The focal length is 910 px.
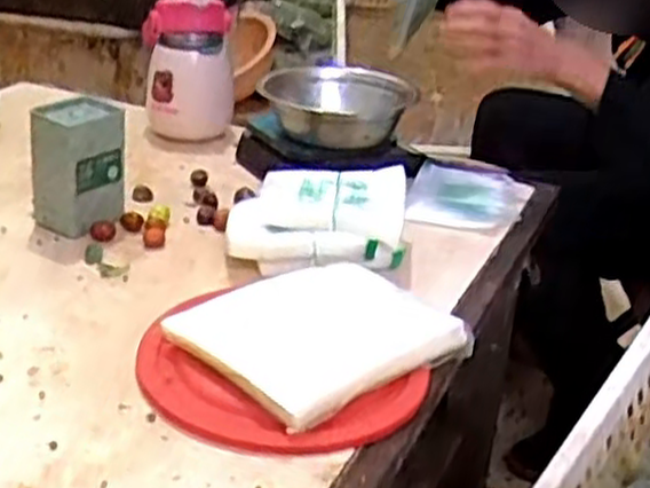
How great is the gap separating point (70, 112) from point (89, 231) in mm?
124

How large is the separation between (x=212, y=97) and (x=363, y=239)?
0.457m

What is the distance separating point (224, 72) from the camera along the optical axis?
1.261m

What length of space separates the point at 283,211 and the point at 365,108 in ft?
1.118

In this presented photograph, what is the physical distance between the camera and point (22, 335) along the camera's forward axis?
0.753m

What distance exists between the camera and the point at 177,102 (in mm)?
1208

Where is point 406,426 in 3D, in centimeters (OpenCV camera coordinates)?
(6.0, 13.3, 66.4)

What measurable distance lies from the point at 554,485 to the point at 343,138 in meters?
0.496

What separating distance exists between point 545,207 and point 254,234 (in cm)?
40.0

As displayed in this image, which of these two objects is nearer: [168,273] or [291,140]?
[168,273]

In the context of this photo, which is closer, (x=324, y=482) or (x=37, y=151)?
(x=324, y=482)

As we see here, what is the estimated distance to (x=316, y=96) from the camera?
1190mm

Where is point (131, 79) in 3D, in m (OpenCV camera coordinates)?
(-0.435, -0.369, 2.023)

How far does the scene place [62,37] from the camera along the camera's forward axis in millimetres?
2004

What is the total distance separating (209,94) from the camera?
1.228 metres

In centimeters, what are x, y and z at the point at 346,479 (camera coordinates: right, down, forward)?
(1.4, 16.1, 62.1)

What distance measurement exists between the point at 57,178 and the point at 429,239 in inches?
15.67

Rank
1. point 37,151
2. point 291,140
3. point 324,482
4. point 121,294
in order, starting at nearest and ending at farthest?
1. point 324,482
2. point 121,294
3. point 37,151
4. point 291,140

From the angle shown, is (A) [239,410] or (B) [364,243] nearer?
(A) [239,410]

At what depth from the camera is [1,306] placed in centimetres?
78.9

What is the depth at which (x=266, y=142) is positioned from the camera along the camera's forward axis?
1.132 m

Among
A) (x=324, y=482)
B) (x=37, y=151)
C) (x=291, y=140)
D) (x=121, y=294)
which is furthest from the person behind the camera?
(x=291, y=140)

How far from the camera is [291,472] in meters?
0.612
